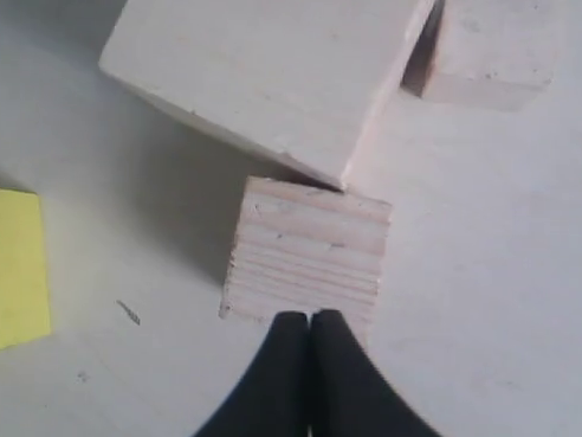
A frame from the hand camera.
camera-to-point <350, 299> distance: 190 mm
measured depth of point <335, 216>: 193 mm
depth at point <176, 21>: 172 mm
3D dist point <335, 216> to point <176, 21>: 78 mm
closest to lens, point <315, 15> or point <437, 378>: Point <315, 15>
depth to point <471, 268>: 237 mm
